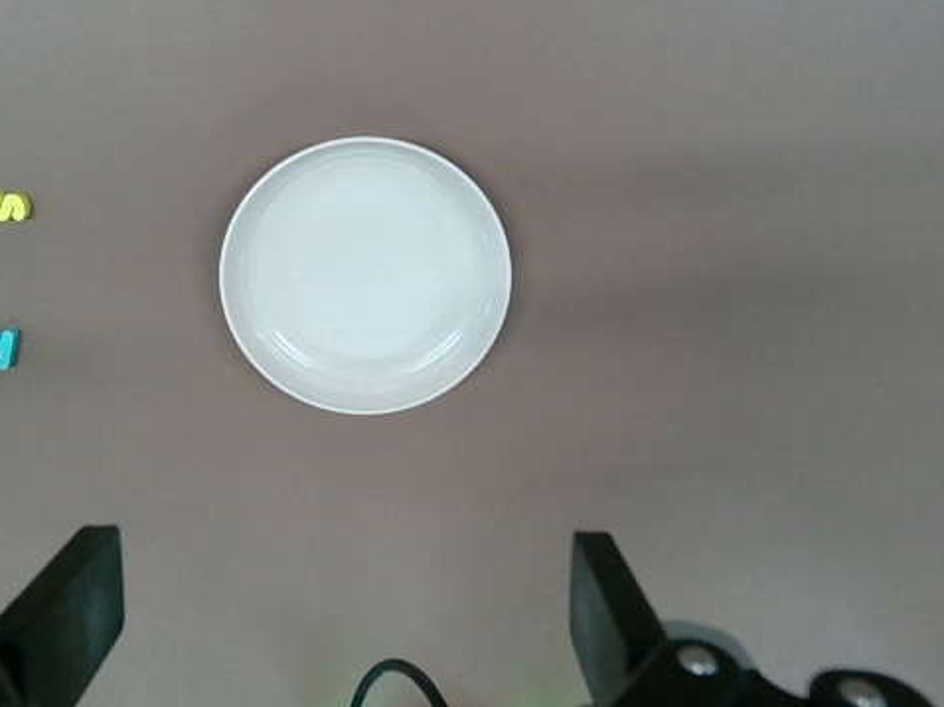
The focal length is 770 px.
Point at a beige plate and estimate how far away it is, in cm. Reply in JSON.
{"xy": [364, 277], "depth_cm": 53.9}
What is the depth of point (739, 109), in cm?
51.4
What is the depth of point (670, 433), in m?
0.59
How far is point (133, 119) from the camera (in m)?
0.51
